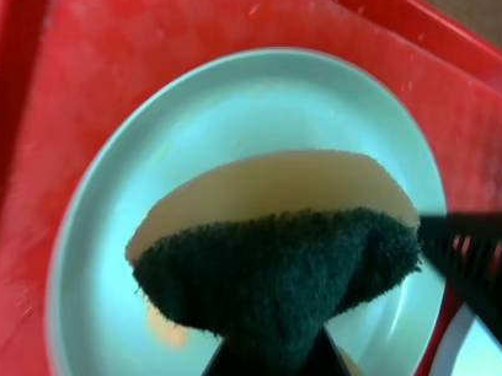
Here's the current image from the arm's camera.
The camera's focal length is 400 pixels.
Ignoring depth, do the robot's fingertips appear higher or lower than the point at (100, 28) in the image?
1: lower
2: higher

1

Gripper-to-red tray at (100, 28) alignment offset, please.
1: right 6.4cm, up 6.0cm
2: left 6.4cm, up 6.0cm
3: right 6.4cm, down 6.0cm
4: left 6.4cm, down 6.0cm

2

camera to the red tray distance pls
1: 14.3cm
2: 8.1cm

1

